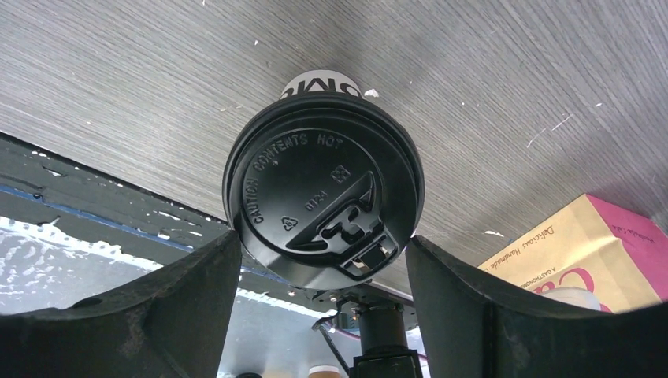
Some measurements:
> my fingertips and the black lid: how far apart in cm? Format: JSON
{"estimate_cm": 2.8}
